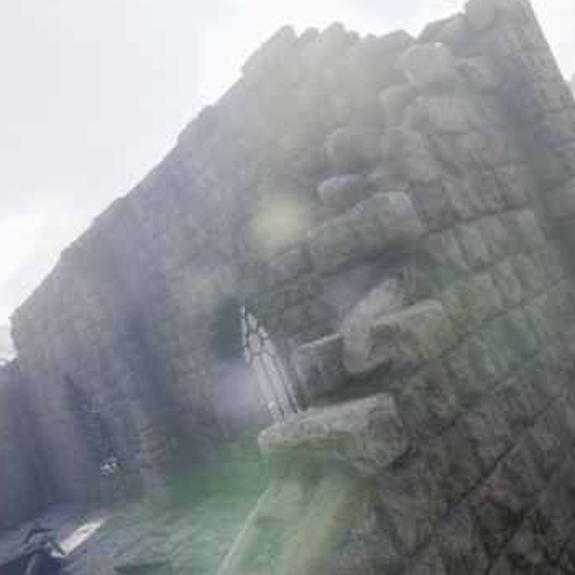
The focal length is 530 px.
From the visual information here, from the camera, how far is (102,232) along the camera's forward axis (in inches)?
484

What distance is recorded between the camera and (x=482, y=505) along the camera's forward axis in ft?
11.1

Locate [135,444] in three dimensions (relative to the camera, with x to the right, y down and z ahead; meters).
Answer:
(-4.11, 4.22, 14.02)

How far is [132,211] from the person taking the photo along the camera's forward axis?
1135 cm

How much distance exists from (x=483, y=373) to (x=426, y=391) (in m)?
0.76

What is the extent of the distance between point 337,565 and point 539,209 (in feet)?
14.3

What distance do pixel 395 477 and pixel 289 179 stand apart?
19.8ft

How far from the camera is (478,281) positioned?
4.25 m

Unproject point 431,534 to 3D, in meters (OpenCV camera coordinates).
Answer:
(0.80, 1.39, 2.96)

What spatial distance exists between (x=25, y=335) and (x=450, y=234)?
1667cm

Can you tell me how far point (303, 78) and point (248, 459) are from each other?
7.26 m

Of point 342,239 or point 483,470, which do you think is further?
point 342,239

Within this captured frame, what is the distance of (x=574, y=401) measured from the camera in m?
4.69

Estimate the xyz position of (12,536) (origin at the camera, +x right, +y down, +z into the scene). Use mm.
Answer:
(-8886, 8016, 16605)

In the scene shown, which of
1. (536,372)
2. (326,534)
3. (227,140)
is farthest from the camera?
(227,140)

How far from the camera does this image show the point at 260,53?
26.1 feet

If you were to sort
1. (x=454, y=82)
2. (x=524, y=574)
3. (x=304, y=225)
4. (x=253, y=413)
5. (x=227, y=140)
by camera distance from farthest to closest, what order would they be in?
(x=253, y=413) → (x=227, y=140) → (x=304, y=225) → (x=454, y=82) → (x=524, y=574)

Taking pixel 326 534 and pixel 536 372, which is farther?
pixel 536 372

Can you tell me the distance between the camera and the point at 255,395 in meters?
10.8

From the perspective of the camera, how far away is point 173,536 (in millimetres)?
10133

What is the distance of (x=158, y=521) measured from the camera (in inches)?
446

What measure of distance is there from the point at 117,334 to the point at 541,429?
1019 centimetres

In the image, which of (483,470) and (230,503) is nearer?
(483,470)
